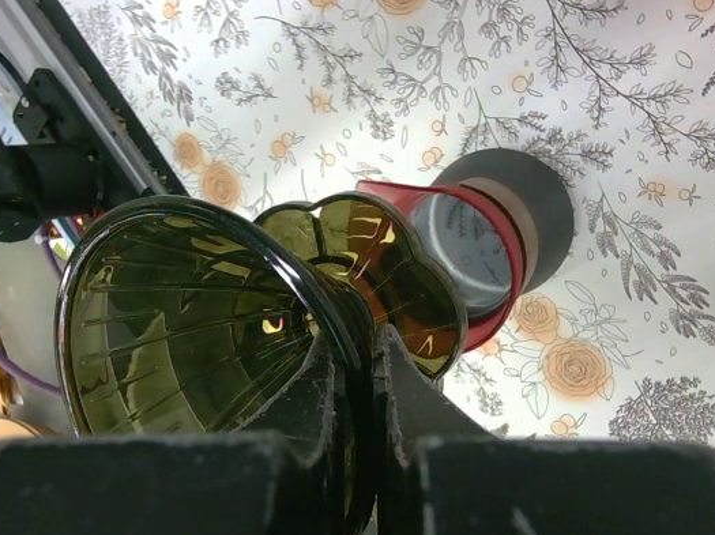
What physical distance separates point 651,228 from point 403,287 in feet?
0.626

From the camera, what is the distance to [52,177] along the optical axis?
423 millimetres

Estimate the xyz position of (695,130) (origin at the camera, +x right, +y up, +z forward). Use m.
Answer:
(0.176, 0.072, 0.272)

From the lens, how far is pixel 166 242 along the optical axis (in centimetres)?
15.8

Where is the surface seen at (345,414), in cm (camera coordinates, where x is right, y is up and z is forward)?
(-0.2, -2.4, 8.6)

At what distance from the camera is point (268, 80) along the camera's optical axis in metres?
0.381

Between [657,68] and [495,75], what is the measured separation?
0.279 feet

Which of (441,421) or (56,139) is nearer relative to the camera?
(441,421)

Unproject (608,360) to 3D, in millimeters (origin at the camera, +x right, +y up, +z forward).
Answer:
(153, -56, 320)

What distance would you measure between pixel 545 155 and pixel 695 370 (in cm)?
15.1

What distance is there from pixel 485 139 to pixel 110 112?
0.325 m

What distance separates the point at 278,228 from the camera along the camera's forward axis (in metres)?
0.188

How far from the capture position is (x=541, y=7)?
0.291 meters

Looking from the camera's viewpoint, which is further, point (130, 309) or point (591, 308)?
point (591, 308)

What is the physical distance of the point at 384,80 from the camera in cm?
34.2

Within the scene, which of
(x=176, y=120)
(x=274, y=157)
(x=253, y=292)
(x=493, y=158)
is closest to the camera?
(x=253, y=292)

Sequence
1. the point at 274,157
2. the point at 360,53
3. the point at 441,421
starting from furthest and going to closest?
the point at 274,157
the point at 360,53
the point at 441,421

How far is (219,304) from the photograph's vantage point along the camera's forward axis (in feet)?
0.619

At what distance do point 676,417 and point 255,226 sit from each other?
300mm

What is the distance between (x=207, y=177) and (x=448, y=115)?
0.664ft

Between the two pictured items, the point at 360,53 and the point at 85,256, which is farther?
the point at 360,53

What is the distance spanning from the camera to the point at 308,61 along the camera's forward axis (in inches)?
14.30

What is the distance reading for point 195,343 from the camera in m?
0.187
